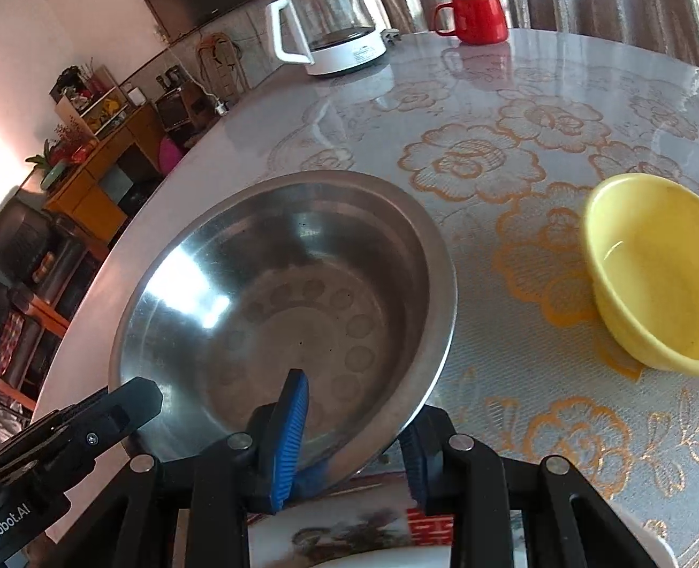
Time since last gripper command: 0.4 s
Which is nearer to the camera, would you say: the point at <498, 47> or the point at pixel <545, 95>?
point at pixel <545, 95>
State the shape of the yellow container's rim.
The yellow container's rim is round.
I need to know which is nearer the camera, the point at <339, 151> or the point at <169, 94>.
point at <339, 151>
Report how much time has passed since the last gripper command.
It has been 0.4 s since the last gripper command.
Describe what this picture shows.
A black gripper holds a tilted metal bowl over a table with a floral-patterned covering, with a yellow bowl, a red mug and a white-handled glass pot also on the table.
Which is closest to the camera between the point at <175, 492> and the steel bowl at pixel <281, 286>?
point at <175, 492>
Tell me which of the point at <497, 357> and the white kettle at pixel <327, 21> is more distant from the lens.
white kettle at pixel <327, 21>
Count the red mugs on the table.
One red mug.
